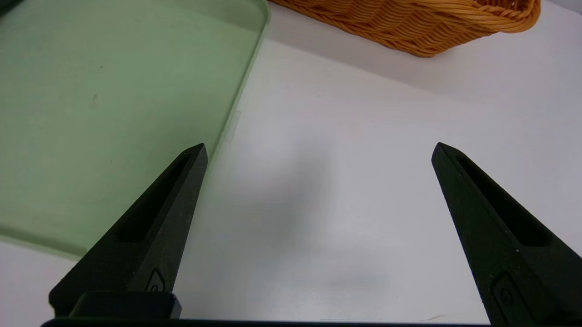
Question: How far does the camera sit from the spot at (67,60), in m?
Answer: It's about 0.237 m away.

Question: Depth reading at the spot at (374,310), in m?
Answer: 0.219 m.

Question: distance camera the spot at (374,159)
(Unit: m)
Answer: Its depth is about 0.262 m.

Question: what depth is the spot at (251,186) at
(Unit: m)
Answer: The depth is 0.233 m.

Question: In the actual world, the spot at (333,312) is how far from the spot at (314,231), in m?
Answer: roughly 0.059 m

